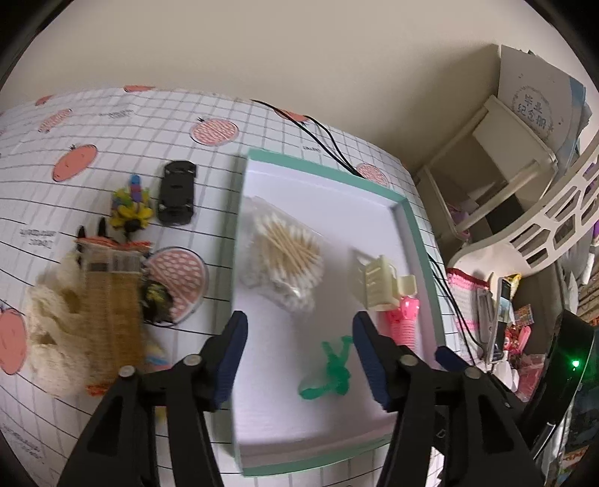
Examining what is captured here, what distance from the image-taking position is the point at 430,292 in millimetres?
247

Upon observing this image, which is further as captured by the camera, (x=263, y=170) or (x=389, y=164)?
(x=389, y=164)

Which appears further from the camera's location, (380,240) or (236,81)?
(236,81)

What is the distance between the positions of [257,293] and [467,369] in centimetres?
15.8

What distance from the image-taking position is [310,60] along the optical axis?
0.948 feet

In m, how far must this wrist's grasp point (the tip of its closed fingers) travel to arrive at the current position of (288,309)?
0.058

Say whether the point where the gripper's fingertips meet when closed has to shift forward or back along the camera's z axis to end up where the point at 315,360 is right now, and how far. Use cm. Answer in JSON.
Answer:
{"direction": "forward", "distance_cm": 5.0}

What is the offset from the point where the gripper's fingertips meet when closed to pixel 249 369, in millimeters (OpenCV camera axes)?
(-37, 50, 27)

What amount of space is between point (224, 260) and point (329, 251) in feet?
0.348

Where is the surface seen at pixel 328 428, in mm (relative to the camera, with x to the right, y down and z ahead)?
(25, 146, 156)

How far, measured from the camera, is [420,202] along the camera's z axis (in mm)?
390

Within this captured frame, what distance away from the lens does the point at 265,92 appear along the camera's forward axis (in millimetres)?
341

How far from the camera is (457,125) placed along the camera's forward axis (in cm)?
37.4

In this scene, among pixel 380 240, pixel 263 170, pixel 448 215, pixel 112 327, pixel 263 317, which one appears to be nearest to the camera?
pixel 112 327

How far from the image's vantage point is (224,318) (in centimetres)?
17.0

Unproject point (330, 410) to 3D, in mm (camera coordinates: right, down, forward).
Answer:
(27, 130, 164)

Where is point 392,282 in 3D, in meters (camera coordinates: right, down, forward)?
(0.094, 0.025, 0.215)

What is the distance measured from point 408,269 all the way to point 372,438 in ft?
0.688

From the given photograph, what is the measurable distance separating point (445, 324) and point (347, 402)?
0.198 metres

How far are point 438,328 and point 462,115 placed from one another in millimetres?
474

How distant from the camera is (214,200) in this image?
0.214 meters

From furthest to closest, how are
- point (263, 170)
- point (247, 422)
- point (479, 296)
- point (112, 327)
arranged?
point (479, 296), point (263, 170), point (247, 422), point (112, 327)

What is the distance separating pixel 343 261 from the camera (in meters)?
0.237

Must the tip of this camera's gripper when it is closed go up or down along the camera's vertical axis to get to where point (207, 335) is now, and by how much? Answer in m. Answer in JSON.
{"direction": "down", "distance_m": 0.024}

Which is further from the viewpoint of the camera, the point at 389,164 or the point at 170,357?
the point at 389,164

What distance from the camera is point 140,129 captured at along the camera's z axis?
0.214 m

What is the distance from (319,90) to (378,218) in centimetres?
27.0
